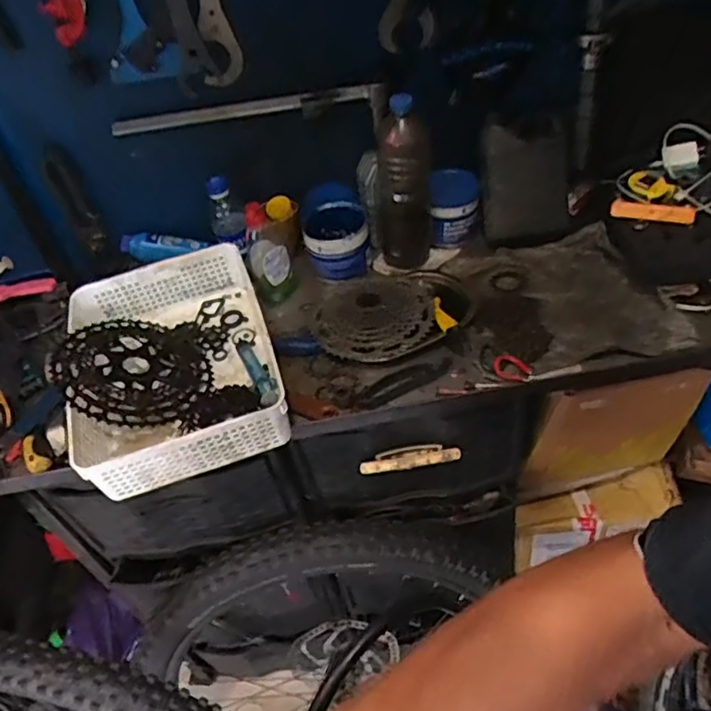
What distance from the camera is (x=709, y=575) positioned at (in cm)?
29.8

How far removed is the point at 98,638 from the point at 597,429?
1.091m

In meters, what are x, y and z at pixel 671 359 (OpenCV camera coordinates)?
(0.410, 0.005, 0.786)

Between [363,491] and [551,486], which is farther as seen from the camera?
[551,486]

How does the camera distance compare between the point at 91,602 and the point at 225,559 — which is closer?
the point at 225,559

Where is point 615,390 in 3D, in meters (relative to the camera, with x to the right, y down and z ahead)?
(0.370, 0.049, 0.860)

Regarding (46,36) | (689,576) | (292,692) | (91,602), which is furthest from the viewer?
(91,602)

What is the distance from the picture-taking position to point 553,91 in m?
0.912

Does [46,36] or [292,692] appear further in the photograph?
[292,692]

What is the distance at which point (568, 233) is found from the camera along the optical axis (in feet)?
3.156

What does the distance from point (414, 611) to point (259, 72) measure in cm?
112.0

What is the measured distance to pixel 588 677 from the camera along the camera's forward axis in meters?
0.331

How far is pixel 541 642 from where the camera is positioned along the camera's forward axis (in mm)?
328

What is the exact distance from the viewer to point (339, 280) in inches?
38.00

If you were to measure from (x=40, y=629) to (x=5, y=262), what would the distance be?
779 millimetres

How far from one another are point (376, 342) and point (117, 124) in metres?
0.495

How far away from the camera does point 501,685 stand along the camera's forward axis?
0.328 metres

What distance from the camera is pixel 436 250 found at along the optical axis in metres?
0.996

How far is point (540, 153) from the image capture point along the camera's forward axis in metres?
0.955

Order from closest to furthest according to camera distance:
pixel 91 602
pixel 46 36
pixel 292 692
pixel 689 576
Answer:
pixel 689 576
pixel 46 36
pixel 292 692
pixel 91 602

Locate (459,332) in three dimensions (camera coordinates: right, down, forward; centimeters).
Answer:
(14.2, -3.2, 82.5)

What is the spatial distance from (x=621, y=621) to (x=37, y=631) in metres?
1.313

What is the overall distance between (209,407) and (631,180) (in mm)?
716
